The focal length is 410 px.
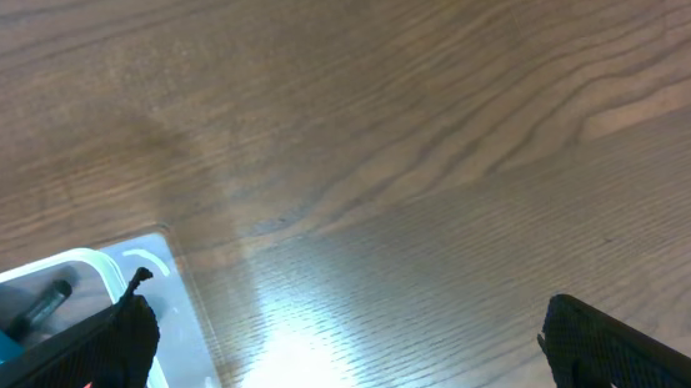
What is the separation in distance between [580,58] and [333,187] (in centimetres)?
21.7

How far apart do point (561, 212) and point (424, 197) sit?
0.11 m

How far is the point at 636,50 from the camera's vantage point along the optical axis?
30.8 centimetres

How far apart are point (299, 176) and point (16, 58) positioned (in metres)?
0.24

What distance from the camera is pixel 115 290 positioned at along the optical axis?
327 millimetres

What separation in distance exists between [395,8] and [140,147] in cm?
22.5

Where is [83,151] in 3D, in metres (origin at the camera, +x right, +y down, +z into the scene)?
(-0.206, -0.033, 0.315)

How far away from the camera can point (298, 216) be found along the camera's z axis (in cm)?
32.1

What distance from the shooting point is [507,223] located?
12.68 inches

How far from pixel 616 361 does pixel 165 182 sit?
313 millimetres

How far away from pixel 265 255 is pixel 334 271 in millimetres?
56

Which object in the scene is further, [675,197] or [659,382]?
[675,197]

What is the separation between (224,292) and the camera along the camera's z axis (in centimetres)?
32.8

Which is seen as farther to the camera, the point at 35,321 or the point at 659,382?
the point at 35,321

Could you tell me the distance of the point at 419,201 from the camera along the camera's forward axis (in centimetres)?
32.0

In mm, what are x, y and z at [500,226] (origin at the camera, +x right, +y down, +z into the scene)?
(123, 26, 322)

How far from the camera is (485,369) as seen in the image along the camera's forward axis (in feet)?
1.10

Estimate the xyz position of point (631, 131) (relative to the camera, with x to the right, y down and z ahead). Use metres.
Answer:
(0.226, -0.049, 0.315)

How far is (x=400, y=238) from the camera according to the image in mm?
323

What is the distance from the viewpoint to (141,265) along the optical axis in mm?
325

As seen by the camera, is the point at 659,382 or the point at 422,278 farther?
the point at 422,278
